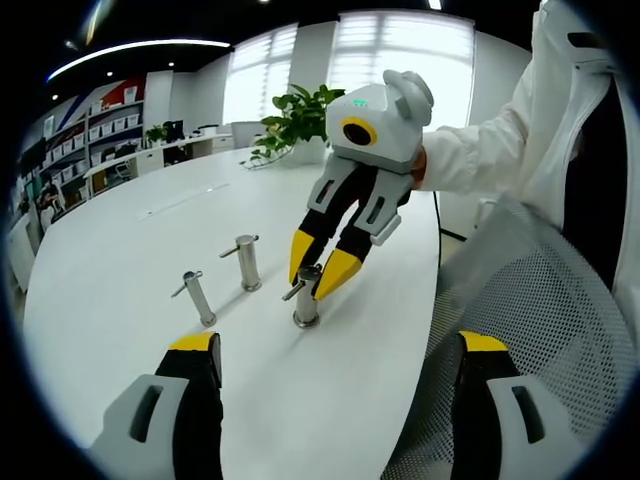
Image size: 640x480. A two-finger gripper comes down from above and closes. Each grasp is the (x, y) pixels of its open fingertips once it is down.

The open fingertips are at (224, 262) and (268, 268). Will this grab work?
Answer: Yes

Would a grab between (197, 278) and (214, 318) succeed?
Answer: Yes

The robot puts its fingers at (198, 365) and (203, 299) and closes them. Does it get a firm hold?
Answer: No

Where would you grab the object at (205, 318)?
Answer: [[186, 293], [212, 303]]

